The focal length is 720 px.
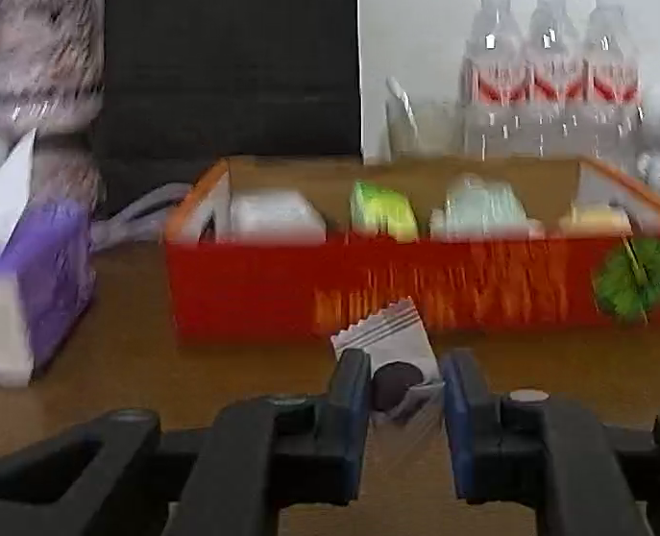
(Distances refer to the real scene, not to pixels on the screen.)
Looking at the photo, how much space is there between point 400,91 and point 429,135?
0.197 ft

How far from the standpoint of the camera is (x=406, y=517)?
0.926 ft

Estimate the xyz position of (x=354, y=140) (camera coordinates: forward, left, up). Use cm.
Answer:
(66.5, -2.2, 11.9)

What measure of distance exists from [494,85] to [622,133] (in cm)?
15.4

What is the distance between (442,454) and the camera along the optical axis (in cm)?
32.1

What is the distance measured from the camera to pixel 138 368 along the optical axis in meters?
0.41

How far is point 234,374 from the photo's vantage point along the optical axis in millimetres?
406

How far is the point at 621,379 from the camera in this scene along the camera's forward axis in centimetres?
37.3

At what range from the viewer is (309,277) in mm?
417

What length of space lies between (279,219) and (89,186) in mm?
270

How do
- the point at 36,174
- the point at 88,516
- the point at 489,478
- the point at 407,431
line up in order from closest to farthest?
the point at 88,516 < the point at 489,478 < the point at 407,431 < the point at 36,174

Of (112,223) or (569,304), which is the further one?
(112,223)

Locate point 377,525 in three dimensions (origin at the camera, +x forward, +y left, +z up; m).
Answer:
(0.279, -0.017, -0.105)

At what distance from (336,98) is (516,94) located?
191 millimetres

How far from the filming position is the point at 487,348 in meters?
0.42

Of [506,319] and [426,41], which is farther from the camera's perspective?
[426,41]

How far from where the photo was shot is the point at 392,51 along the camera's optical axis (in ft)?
2.44
